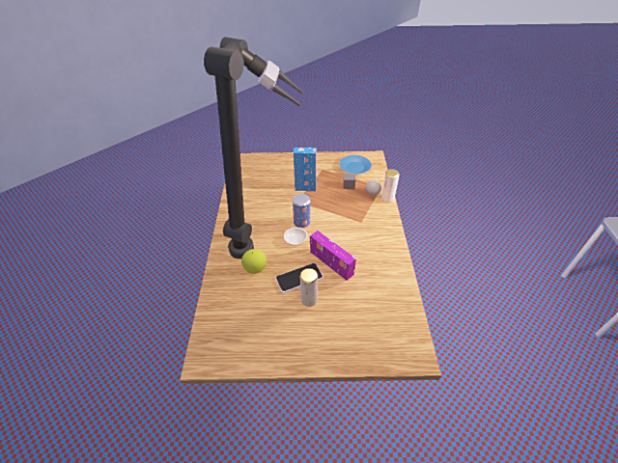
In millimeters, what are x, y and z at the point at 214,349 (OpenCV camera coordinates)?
(-274, 345, 1092)

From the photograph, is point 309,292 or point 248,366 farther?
point 309,292

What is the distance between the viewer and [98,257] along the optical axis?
92.48 inches

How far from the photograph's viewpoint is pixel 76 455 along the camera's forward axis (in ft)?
5.206

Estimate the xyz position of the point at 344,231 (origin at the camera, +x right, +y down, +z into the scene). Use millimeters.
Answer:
(133, -2, 1418)

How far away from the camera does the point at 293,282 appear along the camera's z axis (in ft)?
4.088

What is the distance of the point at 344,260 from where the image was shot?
1.205 metres

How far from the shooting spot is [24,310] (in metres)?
2.086

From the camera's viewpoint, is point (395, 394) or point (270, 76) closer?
point (270, 76)

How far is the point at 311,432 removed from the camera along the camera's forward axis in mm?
1640

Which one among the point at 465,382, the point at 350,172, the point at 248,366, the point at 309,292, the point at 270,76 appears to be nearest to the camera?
the point at 248,366

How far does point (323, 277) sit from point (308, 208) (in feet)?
0.874

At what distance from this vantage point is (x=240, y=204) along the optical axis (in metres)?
1.196

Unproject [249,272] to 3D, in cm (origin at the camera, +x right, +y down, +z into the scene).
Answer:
(-19.8, 13.7, 125.1)

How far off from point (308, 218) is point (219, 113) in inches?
21.04

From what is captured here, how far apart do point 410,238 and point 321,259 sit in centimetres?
127.7

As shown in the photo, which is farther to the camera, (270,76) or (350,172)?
(350,172)

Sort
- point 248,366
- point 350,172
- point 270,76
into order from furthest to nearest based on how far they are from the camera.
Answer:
1. point 350,172
2. point 270,76
3. point 248,366

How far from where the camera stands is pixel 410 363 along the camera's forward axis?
1058 millimetres

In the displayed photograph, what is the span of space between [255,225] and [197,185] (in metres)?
1.556

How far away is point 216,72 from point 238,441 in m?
1.473

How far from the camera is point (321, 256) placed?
1300 millimetres

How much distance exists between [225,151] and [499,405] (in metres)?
1.638
